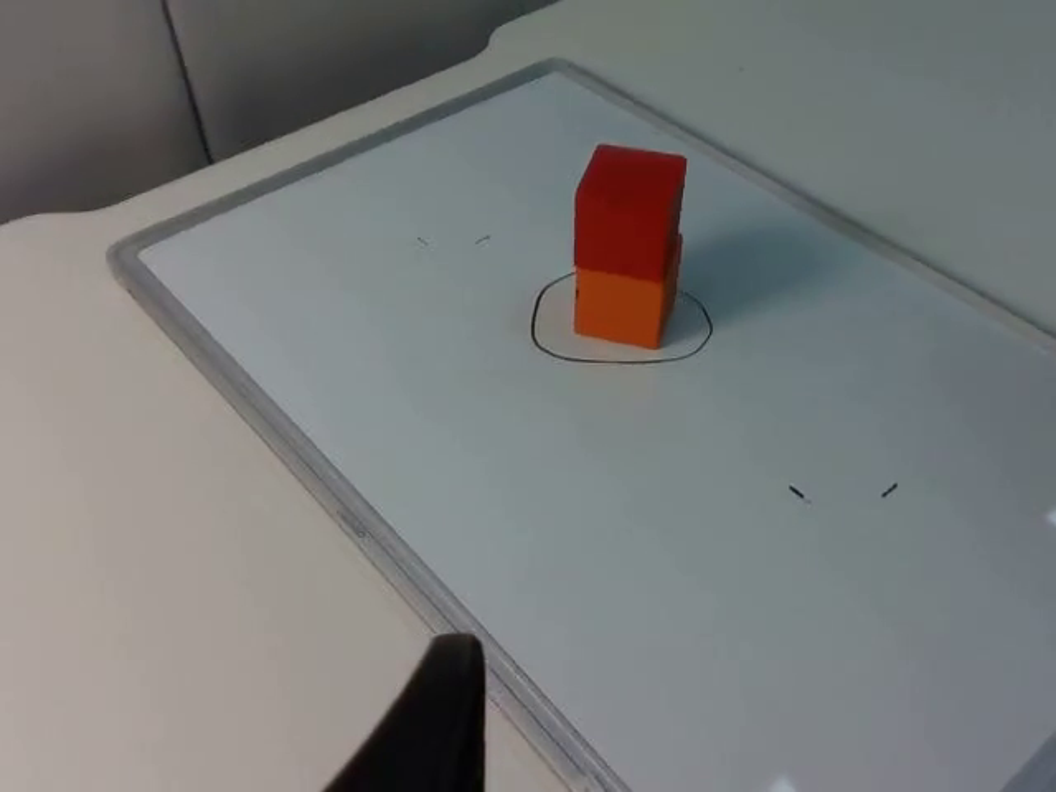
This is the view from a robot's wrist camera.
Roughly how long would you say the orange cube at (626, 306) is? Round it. 11 cm.
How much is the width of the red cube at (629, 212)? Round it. 5 cm.
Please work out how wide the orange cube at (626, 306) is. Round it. 6 cm.
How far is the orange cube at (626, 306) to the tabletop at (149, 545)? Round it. 28 cm.
